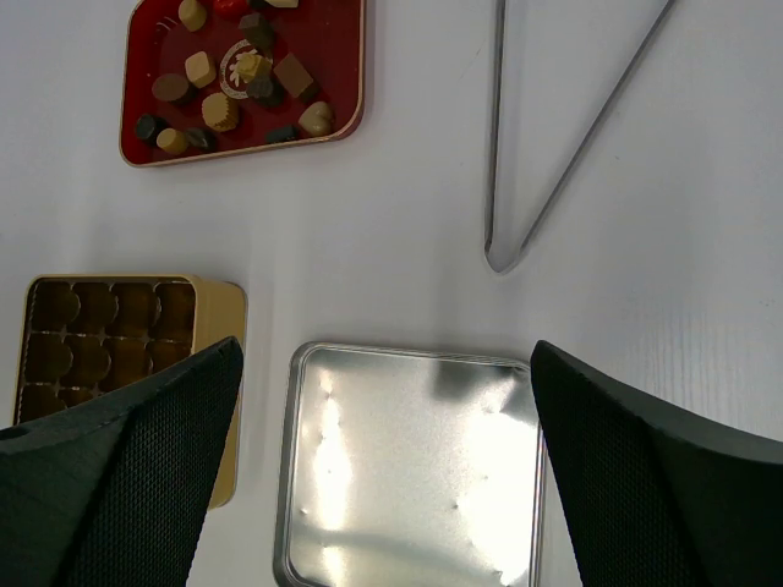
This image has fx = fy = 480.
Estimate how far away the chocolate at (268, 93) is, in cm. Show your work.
True span ≈ 3.0 cm
Opposite edges: (251, 80), (281, 103)
Span in the image = sqrt((281 - 251)^2 + (103 - 80)^2) = 38 px
Distance from the camera = focal length * true span / span in the image = 480 * 3.0 / 38 = 37.9 cm
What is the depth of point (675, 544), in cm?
7.4
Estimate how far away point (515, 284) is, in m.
0.320
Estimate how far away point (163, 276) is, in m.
0.347
